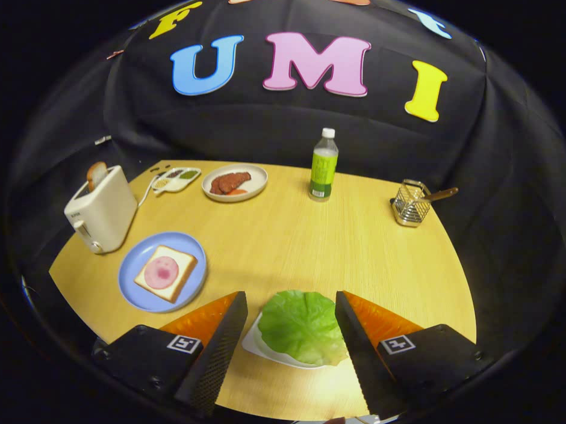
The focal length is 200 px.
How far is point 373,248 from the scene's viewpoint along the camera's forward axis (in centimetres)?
37.3

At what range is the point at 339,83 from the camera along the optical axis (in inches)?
19.88

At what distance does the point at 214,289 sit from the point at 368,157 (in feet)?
2.333

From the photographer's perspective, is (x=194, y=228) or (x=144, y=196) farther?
(x=144, y=196)

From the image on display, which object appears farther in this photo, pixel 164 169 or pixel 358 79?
pixel 164 169

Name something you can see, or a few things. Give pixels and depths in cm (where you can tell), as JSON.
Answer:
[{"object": "tabletop", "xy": [291, 235], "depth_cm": 41.6}, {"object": "toaster", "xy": [102, 217]}, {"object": "blue plate", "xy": [132, 277]}, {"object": "leafy greens", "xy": [300, 325], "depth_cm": 23.0}, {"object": "white tray", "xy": [258, 346], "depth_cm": 21.8}, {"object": "bread slice", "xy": [96, 174]}]

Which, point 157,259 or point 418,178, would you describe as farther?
point 418,178

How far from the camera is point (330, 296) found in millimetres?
289

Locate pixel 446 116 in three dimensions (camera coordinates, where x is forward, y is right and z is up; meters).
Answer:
(0.474, 0.624, 0.445)

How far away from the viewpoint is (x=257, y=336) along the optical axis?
232 millimetres

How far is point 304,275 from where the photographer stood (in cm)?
32.9

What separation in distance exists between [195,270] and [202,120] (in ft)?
2.240

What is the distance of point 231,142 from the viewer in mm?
739

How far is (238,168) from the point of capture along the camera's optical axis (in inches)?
25.63

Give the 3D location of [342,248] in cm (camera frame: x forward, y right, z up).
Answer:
(38.0, 12.1, -8.4)

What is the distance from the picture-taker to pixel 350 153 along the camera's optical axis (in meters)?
0.689

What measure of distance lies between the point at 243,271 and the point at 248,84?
0.682 meters

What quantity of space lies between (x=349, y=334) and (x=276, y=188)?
1.709ft
